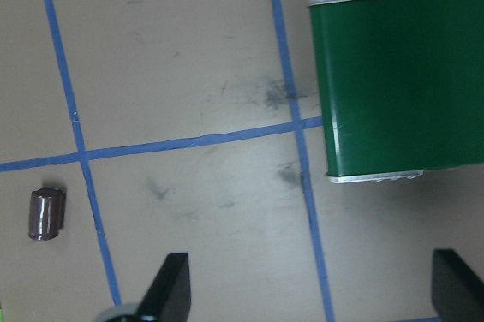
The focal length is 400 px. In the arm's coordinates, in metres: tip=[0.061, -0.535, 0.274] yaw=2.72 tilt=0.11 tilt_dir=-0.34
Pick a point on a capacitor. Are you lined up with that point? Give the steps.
Capacitor: pixel (46, 214)
Going straight down, the gripper lands at: (316, 143)
Offset right in the picture ≈ -0.293 m
Offset up in the picture ≈ -0.075 m
Picture right, in the arm's axes = (cos(yaw), sin(yaw)) = (cos(2.72), sin(2.72)) = (-0.912, 0.409)
Picture up, in the arm's axes = (-sin(yaw), cos(yaw)) = (-0.409, -0.912)
Move = offset right · picture right + offset up · picture up = -0.293 · (-0.912, 0.409) + (-0.075) · (-0.409, -0.912) = (0.298, -0.051) m
New position = tip + move = (0.061, -0.535) + (0.298, -0.051) = (0.359, -0.586) m
Distance to move = √(0.298² + (-0.051)²) = 0.302 m
Lined up (within 0.02 m)? 0.302 ≥ 0.02, so no
